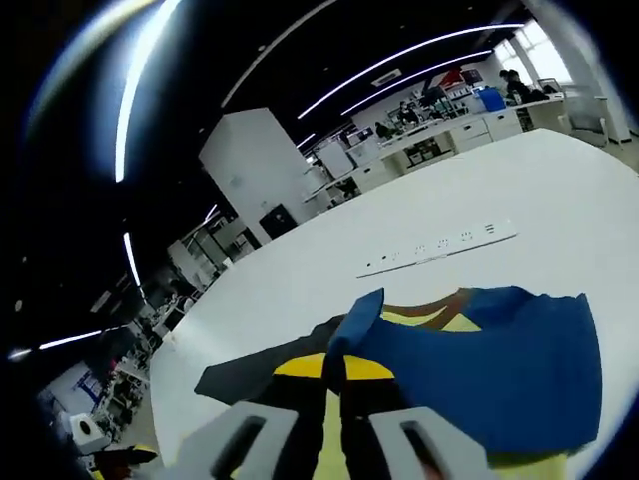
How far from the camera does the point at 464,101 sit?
1593 millimetres

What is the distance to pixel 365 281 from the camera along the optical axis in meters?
0.359

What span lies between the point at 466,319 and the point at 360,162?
2.129 metres

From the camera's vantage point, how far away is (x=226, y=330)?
536 millimetres

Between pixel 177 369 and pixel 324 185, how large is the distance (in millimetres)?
2217

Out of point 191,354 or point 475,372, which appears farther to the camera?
point 191,354

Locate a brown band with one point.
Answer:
(439, 304)

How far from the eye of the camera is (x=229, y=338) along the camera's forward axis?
480mm

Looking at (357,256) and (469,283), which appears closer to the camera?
(469,283)

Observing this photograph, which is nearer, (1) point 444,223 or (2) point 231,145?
(1) point 444,223

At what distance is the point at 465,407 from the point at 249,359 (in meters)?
0.370

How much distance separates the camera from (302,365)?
8.7cm

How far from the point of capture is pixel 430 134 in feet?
5.743

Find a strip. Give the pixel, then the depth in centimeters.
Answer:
[439,246], 31.0 centimeters

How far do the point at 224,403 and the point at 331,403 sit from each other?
0.230 meters

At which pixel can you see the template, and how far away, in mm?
(419, 320), 213 mm

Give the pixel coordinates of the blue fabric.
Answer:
[499, 360]

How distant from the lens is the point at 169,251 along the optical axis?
442.7 cm

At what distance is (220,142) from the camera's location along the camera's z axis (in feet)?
7.790

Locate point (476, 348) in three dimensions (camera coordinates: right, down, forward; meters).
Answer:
(0.128, 0.082, 0.138)

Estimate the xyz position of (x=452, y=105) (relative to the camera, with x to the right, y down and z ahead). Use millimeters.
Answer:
(2846, -3465, 3359)
